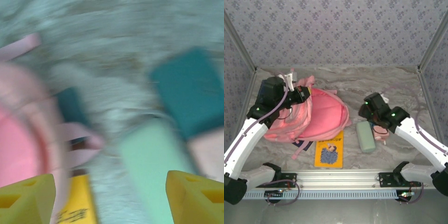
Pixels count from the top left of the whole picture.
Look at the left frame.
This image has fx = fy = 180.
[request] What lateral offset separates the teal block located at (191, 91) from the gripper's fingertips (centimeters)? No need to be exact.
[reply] 11 centimeters to the right
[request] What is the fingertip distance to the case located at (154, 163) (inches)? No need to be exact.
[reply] 5 inches
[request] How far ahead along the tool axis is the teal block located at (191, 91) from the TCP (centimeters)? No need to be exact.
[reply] 15 centimeters
